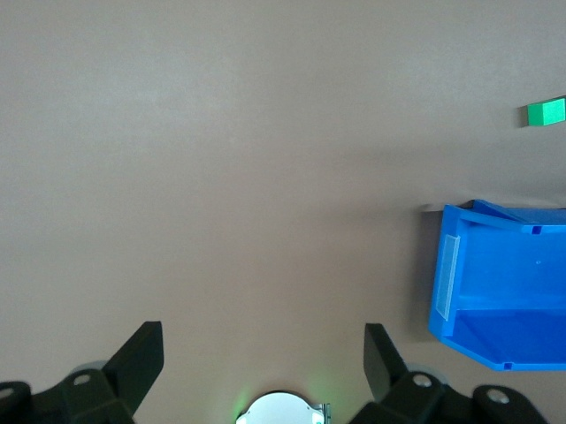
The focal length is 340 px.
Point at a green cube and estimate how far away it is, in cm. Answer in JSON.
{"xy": [546, 112], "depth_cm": 54.9}
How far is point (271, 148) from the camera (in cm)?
58.8
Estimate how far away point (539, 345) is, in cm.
57.2
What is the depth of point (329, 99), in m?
0.569
